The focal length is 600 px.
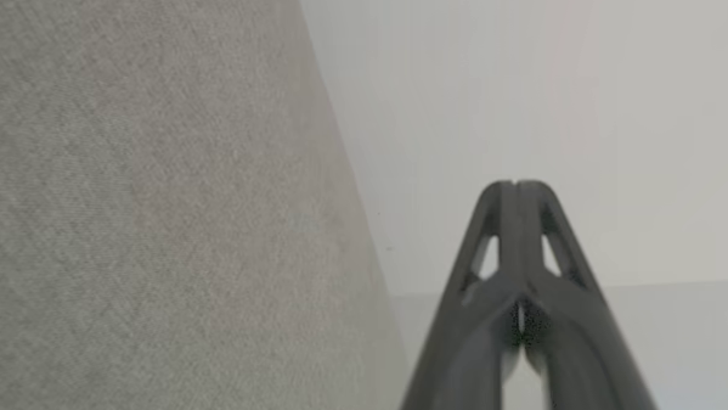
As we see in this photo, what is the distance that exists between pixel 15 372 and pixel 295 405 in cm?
16.9

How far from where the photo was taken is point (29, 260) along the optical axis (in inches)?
7.36

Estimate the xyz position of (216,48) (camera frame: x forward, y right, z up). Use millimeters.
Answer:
(265, -62, 67)

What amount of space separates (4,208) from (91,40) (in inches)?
2.27

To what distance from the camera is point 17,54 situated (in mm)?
179

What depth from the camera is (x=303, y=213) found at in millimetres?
348

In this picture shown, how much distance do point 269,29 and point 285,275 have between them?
0.124m

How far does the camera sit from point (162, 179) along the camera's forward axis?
234mm

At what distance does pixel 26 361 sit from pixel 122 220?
0.157 ft

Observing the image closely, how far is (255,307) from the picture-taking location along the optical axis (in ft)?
0.966

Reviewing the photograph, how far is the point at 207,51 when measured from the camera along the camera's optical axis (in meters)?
0.258

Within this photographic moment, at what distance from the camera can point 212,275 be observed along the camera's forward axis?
0.263m

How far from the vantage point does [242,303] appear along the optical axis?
0.284m

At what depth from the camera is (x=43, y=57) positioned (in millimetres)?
186

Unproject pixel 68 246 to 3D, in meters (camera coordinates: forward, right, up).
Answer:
(0.198, -0.083, -0.010)

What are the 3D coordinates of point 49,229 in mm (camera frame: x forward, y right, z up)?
(192, -86, -5)
